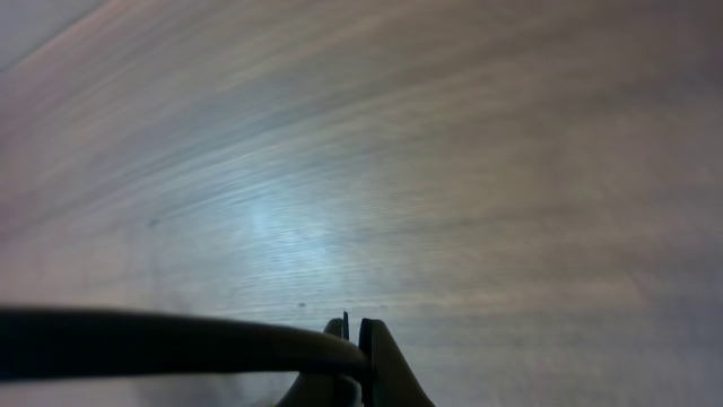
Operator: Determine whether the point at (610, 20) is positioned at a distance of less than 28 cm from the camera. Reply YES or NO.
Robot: YES.
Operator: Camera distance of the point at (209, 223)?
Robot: 31.9 cm.
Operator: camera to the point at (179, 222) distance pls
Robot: 33.6 cm.
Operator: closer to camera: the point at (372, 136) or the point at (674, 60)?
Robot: The point at (674, 60).
